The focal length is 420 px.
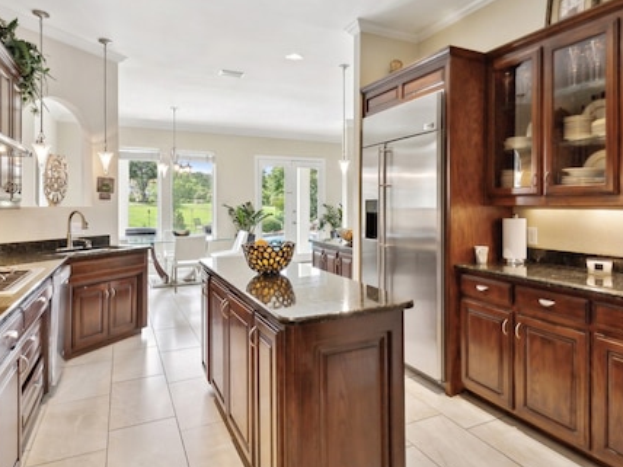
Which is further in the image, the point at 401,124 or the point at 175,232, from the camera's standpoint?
the point at 175,232

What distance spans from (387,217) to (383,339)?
1.69 m

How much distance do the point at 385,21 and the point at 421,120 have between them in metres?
1.26

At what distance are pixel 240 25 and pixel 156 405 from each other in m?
3.17

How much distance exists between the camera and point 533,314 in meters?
2.38

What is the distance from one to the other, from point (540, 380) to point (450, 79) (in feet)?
6.48

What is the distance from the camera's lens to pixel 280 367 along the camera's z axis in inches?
65.9

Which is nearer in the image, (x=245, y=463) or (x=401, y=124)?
(x=245, y=463)

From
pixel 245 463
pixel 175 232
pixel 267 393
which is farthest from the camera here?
pixel 175 232

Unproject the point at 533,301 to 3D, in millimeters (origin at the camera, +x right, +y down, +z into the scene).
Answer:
(1277, 387, 2374)

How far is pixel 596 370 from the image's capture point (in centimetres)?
208

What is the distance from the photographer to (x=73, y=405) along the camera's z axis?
9.96ft

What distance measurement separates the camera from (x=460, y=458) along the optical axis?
230 centimetres

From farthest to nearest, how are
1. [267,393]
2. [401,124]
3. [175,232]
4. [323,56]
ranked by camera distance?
[175,232], [323,56], [401,124], [267,393]

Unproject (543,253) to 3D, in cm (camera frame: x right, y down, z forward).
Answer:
(164, 14, 289)

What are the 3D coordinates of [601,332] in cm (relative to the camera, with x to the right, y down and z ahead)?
(144, 48, 204)

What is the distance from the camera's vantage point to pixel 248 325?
2.03m

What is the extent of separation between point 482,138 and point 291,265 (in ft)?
5.43

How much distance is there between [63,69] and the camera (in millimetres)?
4060

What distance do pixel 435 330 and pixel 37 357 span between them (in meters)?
2.58

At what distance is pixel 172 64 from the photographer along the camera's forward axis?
4.75 m

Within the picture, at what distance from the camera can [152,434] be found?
8.74 ft

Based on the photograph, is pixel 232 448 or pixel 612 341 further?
pixel 232 448
